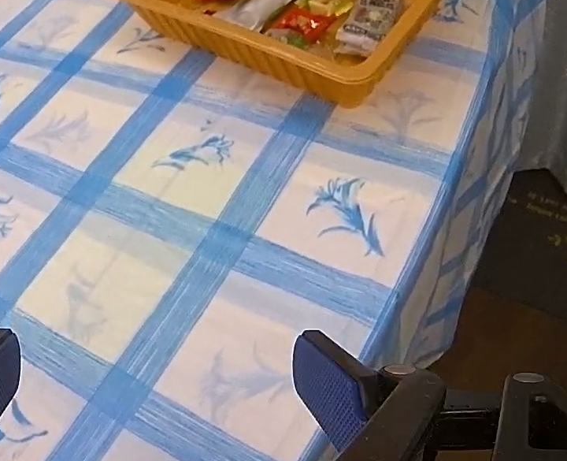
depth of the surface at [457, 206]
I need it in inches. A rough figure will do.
roughly 17 inches
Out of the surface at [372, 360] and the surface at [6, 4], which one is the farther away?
the surface at [6, 4]
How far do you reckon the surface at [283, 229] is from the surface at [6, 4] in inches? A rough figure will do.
roughly 18 inches
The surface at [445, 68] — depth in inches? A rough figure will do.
roughly 17 inches
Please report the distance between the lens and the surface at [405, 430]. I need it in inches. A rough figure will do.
roughly 3 inches
